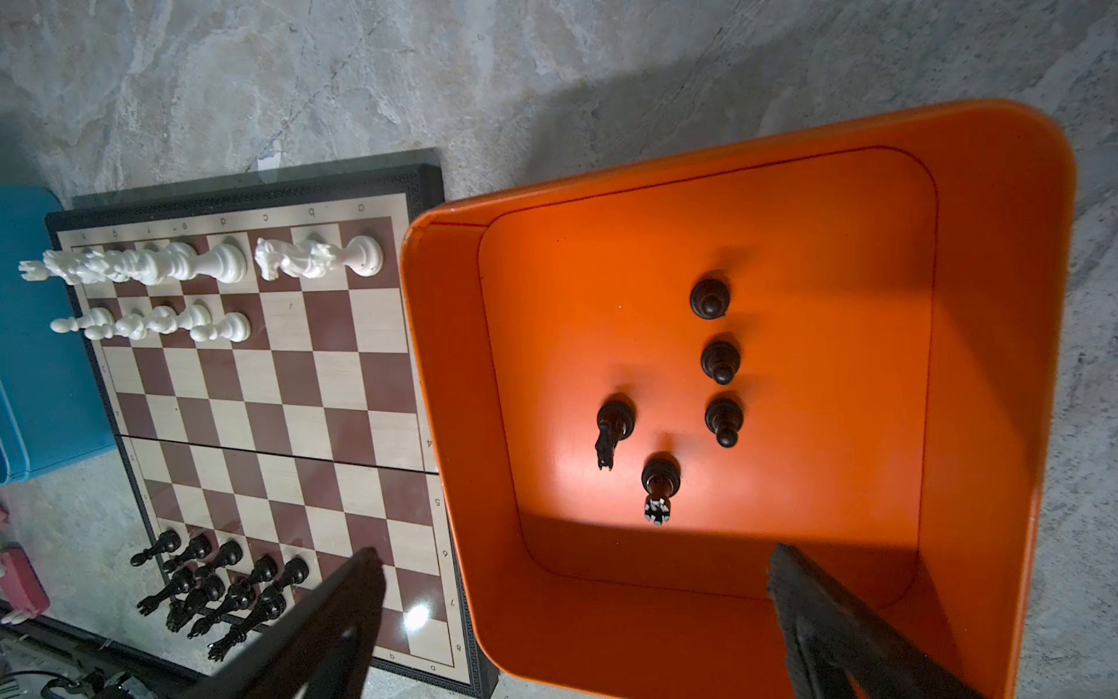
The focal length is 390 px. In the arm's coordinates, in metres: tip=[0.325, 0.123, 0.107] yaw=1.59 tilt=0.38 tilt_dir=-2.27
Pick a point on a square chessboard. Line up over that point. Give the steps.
Square chessboard: at (273, 430)
Spot straight below the gripper: (627, 423)
Offset right in the image ≈ -0.215 m
Offset up in the image ≈ -0.029 m
Image right, in the arm's axes = (cos(yaw), sin(yaw)) = (cos(1.59), sin(1.59)) = (-0.019, 1.000)
Image up, in the arm's axes = (-sin(yaw), cos(yaw)) = (-1.000, -0.019)
Move = offset right × image right + offset up × image up = -0.215 × (-0.019, 1.000) + (-0.029) × (-1.000, -0.019) = (0.033, -0.214) m
Goal = tip + move = (0.325, 0.123) + (0.033, -0.214) = (0.358, -0.091) m
Length of the move = √(0.033² + (-0.214)²) = 0.217 m
Lined up before the move (within 0.02 m)? 0.217 ≥ 0.02, so no
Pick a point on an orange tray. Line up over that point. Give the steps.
Orange tray: at (879, 234)
Spot straight below the gripper: (627, 423)
Offset right in the image ≈ 0.088 m
Offset up in the image ≈ 0.075 m
Image right, in the arm's axes = (cos(yaw), sin(yaw)) = (cos(1.59), sin(1.59)) = (-0.019, 1.000)
Image up, in the arm's axes = (-sin(yaw), cos(yaw)) = (-1.000, -0.019)
Move = offset right × image right + offset up × image up = 0.088 × (-0.019, 1.000) + 0.075 × (-1.000, -0.019) = (-0.077, 0.087) m
Goal = tip + move = (0.325, 0.123) + (-0.077, 0.087) = (0.248, 0.210) m
Length of the move = √((-0.077)² + 0.087²) = 0.116 m
Lined up before the move (within 0.02 m)? 0.116 ≥ 0.02, so no
